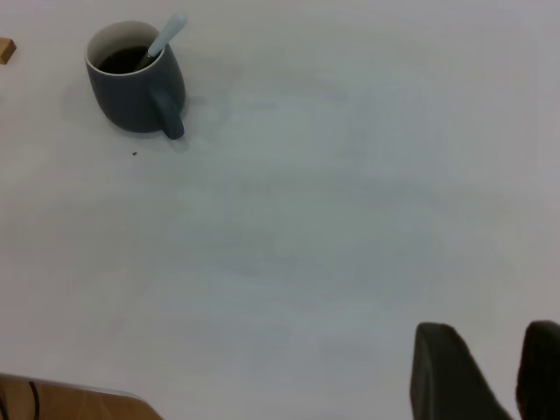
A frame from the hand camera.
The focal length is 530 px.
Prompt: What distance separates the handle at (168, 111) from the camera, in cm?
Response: About 54.7 cm

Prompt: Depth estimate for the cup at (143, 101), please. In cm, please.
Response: About 53.9 cm

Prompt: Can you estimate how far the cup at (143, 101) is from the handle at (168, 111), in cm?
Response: About 2.7 cm

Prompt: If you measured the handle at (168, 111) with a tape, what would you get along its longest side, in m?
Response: About 0.059 m

